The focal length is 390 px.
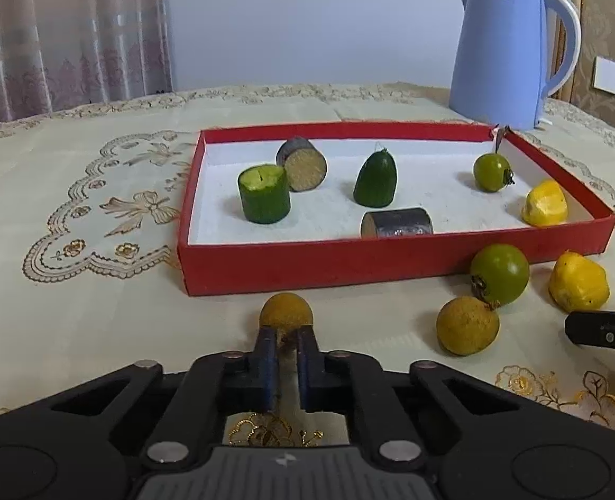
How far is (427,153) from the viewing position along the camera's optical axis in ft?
1.24

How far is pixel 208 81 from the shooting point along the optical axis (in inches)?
48.97

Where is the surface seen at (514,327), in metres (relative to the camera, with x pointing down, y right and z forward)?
(0.043, 0.114, 0.193)

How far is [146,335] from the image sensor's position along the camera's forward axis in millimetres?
183

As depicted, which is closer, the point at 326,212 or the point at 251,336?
the point at 251,336

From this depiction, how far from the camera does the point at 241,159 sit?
0.35 m

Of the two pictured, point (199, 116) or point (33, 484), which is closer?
point (33, 484)

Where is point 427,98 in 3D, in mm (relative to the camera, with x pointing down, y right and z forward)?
(-254, 205, 615)

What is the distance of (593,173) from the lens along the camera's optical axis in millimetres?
394

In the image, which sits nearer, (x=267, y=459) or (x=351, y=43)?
(x=267, y=459)

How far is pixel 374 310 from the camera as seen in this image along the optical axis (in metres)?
0.20

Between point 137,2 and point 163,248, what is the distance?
122.4 cm

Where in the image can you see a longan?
(286, 309)

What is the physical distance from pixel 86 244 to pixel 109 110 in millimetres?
388

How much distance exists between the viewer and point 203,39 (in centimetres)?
116.3

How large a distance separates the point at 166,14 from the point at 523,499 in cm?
145.6

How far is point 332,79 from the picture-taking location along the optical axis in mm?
1190

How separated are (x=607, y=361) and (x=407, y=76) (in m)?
1.17
